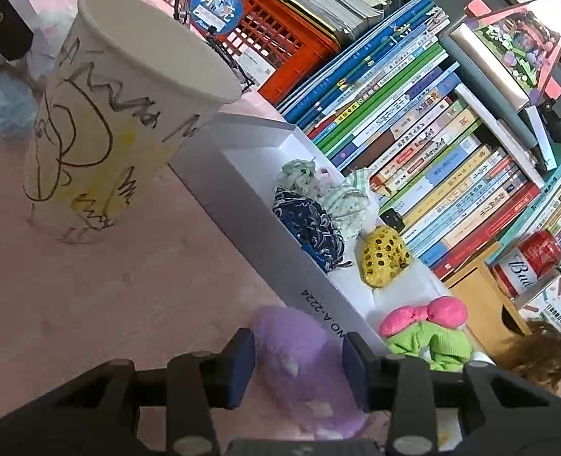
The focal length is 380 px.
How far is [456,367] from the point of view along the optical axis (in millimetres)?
224

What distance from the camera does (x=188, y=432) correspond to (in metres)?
0.060

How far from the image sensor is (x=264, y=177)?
1.117 feet

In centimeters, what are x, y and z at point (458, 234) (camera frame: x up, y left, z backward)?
(-0.8, -27.9, -54.6)

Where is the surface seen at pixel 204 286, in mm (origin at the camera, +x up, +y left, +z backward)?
(-30, 39, -192)

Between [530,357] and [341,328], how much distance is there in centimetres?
40.6

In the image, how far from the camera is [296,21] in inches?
18.93

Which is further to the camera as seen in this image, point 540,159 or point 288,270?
point 540,159

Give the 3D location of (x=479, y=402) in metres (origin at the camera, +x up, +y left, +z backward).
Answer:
(-0.036, -0.041, -0.064)

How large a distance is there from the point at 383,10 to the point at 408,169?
0.797ft

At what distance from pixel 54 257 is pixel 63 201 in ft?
0.079

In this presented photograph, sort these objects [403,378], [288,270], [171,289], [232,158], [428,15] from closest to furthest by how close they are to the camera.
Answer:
1. [403,378]
2. [171,289]
3. [288,270]
4. [232,158]
5. [428,15]

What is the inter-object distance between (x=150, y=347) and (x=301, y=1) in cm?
48.7

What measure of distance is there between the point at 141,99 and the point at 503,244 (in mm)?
581

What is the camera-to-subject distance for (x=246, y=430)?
5.62 inches

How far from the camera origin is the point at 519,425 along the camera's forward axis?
0.172ft

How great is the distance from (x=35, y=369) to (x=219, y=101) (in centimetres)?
11.0

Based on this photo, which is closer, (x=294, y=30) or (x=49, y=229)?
(x=49, y=229)

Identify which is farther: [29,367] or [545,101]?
[545,101]

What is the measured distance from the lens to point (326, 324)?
0.721ft

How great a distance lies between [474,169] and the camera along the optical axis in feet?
1.709

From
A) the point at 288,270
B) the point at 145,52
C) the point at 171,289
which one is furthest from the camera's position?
the point at 288,270

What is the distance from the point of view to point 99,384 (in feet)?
0.255
